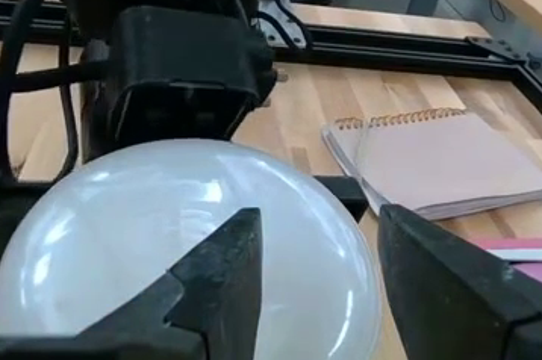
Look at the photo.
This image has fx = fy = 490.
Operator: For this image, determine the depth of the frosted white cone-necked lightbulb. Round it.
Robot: From the lens, the frosted white cone-necked lightbulb is about 13 centimetres away.
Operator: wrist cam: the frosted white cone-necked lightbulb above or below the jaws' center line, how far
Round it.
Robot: In the wrist view, the vertical jog that puts the tool tip in line with the frosted white cone-necked lightbulb is 2 centimetres down.
